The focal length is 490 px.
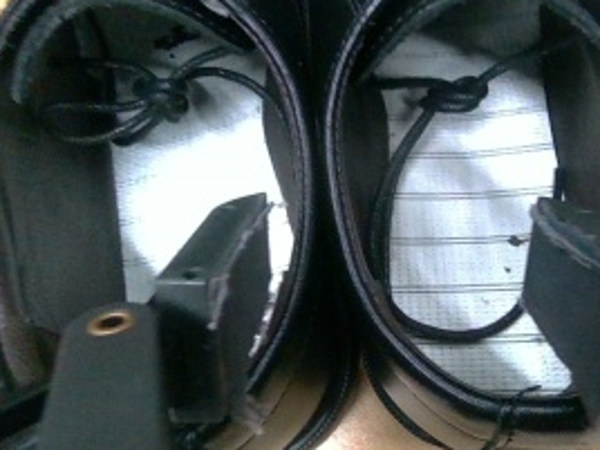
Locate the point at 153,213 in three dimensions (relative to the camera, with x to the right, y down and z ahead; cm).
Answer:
(-5.3, -0.4, 18.4)

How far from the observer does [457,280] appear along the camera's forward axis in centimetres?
15.8

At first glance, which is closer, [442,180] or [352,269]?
[352,269]

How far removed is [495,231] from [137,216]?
0.128 meters

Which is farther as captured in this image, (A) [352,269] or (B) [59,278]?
(B) [59,278]

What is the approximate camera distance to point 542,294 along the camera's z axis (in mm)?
87

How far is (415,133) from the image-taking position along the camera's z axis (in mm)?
171

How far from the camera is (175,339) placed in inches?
2.82

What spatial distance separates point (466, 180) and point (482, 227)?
1.8 cm

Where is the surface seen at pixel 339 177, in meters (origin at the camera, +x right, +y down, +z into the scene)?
(0.009, -0.011, 0.114)

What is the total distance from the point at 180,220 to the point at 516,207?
0.120m

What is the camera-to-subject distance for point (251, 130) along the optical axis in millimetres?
188

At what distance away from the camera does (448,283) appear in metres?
0.159

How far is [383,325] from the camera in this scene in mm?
105

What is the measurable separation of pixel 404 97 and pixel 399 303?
0.250ft

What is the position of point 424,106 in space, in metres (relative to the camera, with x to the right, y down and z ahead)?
(0.045, -0.043, 0.172)

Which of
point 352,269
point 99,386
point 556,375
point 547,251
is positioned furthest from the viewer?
point 556,375

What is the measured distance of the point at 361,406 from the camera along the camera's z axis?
174 mm

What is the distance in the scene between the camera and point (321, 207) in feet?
0.388

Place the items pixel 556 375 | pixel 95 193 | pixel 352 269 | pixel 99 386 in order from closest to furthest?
1. pixel 99 386
2. pixel 352 269
3. pixel 556 375
4. pixel 95 193

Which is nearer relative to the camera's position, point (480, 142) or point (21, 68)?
point (21, 68)

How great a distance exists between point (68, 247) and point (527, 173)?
0.498 feet
